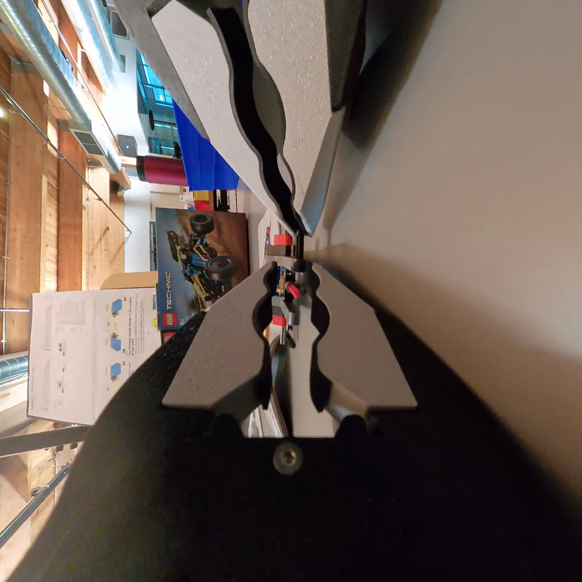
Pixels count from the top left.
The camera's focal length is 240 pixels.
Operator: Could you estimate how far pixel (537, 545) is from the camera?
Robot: 0.04 m.
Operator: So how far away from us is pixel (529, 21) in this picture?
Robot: 0.05 m.
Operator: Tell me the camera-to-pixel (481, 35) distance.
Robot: 0.06 m.
